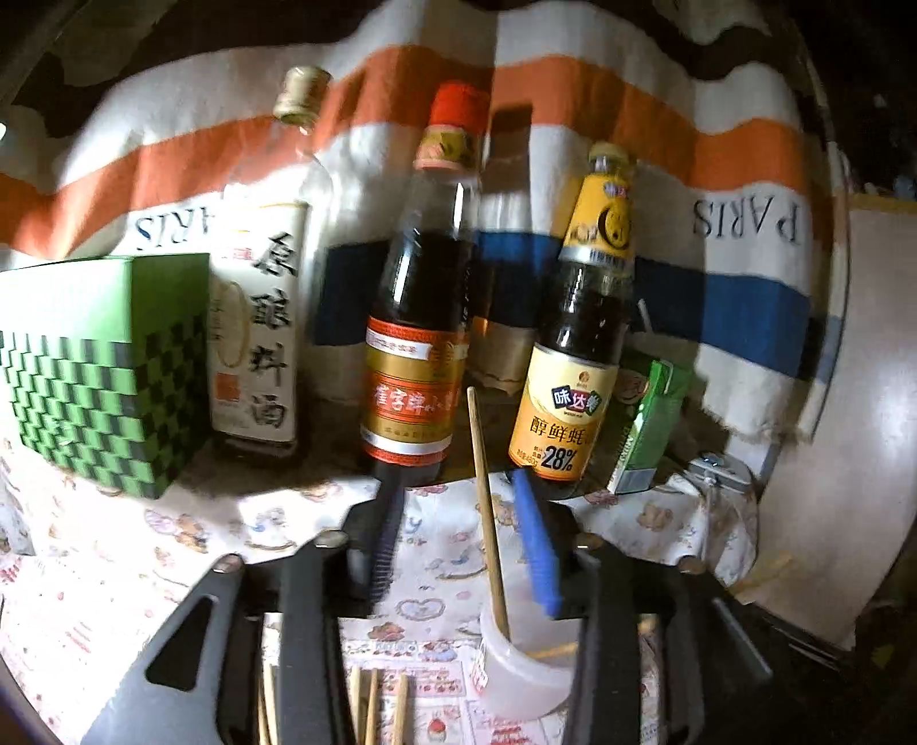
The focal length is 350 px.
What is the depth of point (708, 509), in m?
0.245
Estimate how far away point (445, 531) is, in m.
0.199
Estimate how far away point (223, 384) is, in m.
0.177
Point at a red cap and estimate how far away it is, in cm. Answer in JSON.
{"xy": [459, 104], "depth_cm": 16.1}
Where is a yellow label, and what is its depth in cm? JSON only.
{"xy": [565, 396], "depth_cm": 20.7}
